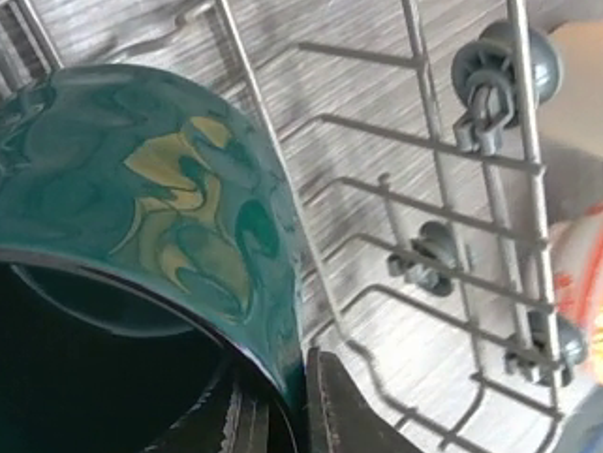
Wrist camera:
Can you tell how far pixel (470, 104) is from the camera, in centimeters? 22.1 cm, roughly.
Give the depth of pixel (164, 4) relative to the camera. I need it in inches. I'd estimate 8.9 in.
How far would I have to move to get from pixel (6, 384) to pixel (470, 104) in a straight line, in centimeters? 14.9 cm
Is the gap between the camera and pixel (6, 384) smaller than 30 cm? yes
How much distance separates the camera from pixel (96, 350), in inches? It's 7.5 in away.
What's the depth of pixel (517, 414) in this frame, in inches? It's roughly 18.9 in from the lens.
